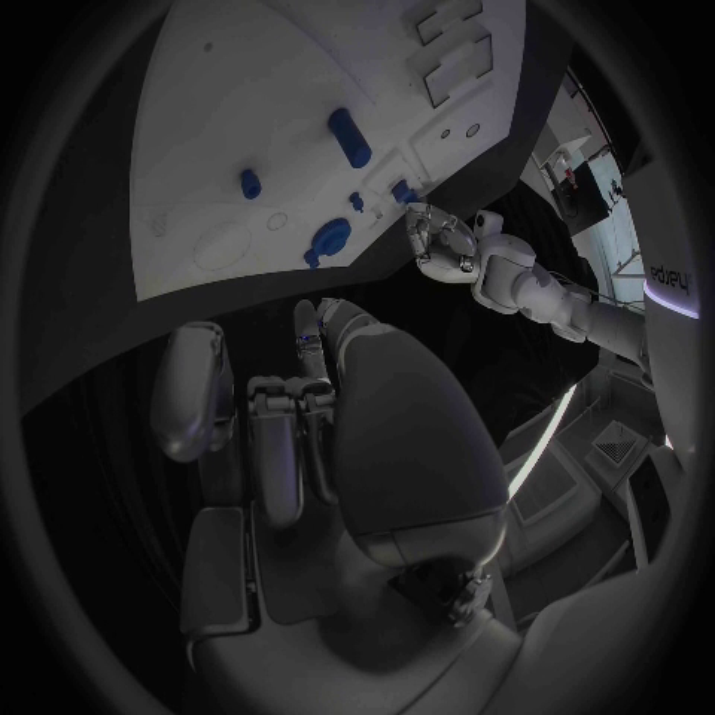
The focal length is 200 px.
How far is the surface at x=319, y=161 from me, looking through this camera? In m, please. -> approximately 0.132 m
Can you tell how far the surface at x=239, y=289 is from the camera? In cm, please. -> approximately 26.1 cm
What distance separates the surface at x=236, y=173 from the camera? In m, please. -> approximately 0.100 m
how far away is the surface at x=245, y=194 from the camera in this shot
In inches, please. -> approximately 4.2 in
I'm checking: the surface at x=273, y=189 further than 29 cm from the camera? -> no
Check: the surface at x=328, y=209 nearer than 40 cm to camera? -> yes
